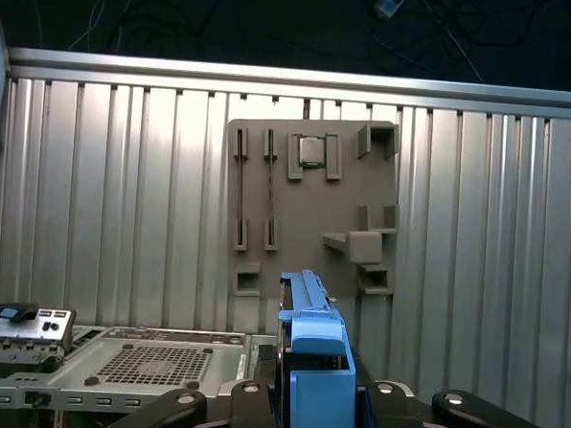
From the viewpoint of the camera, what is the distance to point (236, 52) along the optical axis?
1.302 meters

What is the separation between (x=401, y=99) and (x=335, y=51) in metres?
0.934

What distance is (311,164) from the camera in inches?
18.13

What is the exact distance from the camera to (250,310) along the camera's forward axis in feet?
1.540

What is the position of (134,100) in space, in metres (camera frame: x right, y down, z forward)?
(-0.186, -0.140, 0.466)

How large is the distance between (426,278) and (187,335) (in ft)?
0.997

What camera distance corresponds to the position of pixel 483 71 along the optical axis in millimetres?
1341

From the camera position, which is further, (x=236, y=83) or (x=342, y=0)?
(x=342, y=0)

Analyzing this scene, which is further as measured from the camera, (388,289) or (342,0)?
(342,0)

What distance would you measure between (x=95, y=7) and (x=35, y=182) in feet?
3.696

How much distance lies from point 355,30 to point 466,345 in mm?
1168

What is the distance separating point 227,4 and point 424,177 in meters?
1.126

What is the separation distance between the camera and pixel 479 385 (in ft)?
1.584

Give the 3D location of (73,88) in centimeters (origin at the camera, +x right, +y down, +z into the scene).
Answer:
(-26.0, -15.4, 46.2)

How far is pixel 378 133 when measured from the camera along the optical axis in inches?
17.85

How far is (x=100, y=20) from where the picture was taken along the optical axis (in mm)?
1291

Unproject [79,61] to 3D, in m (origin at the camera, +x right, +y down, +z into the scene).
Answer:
(-0.253, -0.187, 0.463)

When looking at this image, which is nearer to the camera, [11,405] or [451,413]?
[451,413]

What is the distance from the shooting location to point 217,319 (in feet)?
1.533

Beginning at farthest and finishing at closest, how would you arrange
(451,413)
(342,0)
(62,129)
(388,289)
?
(342,0) → (62,129) → (388,289) → (451,413)

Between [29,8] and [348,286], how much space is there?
1484 mm

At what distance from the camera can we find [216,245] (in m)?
0.469

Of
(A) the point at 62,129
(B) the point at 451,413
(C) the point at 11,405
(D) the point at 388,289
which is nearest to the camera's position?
(B) the point at 451,413
